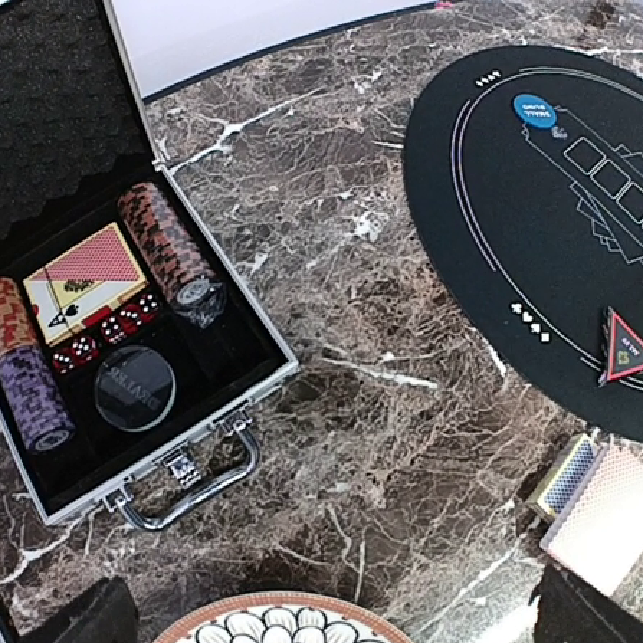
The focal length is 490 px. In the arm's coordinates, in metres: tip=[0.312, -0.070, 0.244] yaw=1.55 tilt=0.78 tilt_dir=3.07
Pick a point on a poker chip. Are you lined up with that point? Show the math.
Poker chip: at (190, 286)
Spot straight below the gripper: (315, 551)
Error right in the picture ≈ -0.087 m
Error up in the picture ≈ 0.175 m
Picture right, in the arm's axes = (cos(yaw), sin(yaw)) = (cos(1.55), sin(1.55)) = (0.021, 1.000)
Picture up, in the arm's axes = (-sin(yaw), cos(yaw)) = (-1.000, 0.021)
Move = error right × picture right + error up × picture up = -0.087 × (0.021, 1.000) + 0.175 × (-1.000, 0.021) = (-0.177, -0.083) m
Goal = tip + move = (0.312, -0.070) + (-0.177, -0.083) = (0.135, -0.153) m
Length of the move = √((-0.177)² + (-0.083)²) = 0.195 m
Lined up (within 0.02 m)? 0.195 ≥ 0.02, so no
